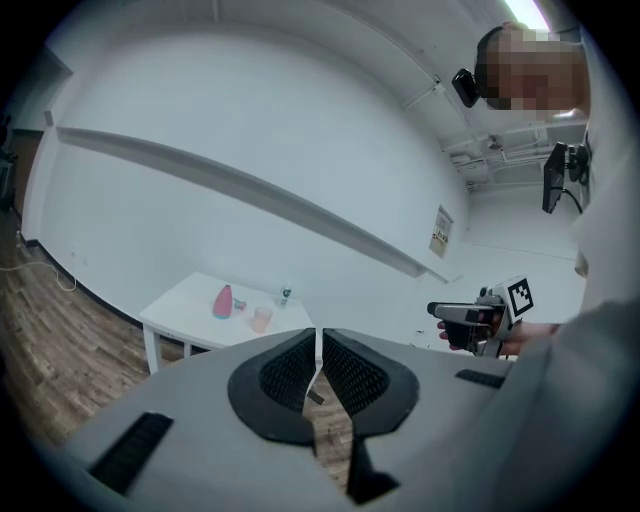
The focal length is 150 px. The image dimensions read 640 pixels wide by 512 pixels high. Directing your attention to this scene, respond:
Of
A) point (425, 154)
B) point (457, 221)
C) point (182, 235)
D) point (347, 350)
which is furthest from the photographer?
point (457, 221)

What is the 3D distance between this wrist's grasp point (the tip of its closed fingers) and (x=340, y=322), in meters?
1.435

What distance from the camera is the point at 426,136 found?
1.306 metres

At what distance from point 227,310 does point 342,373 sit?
700 millimetres

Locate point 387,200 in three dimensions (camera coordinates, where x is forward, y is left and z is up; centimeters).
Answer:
(120.8, -55.9, 48.7)

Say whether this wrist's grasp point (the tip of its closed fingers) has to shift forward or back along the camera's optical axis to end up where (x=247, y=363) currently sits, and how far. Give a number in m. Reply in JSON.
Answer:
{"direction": "back", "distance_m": 0.045}

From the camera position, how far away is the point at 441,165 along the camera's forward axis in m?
1.448

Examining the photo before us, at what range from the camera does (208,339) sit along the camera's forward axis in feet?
1.413

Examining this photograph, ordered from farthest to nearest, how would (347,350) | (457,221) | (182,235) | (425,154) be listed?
(457,221)
(425,154)
(182,235)
(347,350)

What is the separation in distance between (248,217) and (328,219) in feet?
2.025

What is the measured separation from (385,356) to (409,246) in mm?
1553

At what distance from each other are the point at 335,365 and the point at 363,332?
1.696m

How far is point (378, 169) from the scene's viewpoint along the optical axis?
1.137m

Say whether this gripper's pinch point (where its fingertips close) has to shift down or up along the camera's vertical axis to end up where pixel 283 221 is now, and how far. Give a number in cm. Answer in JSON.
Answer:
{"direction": "up", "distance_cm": 31.6}

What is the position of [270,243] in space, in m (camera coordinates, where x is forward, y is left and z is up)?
(1.083, 0.389, 0.097)

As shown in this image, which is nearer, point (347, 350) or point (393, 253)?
point (347, 350)

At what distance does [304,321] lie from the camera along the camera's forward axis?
89.8 cm

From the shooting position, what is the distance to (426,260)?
1.515m

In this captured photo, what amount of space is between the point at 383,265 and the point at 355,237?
1.490 feet

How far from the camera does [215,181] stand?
877 millimetres

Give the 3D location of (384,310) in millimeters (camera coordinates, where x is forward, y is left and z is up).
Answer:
(1598, -699, -615)

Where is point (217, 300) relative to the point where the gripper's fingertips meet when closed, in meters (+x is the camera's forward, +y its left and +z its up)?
(0.472, 0.479, -0.144)

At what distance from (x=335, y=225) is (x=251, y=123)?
3.234 ft

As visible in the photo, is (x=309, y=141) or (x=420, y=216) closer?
(x=309, y=141)

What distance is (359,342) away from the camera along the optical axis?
3.58 inches

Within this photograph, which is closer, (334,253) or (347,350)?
(347,350)

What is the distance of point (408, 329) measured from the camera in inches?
69.44
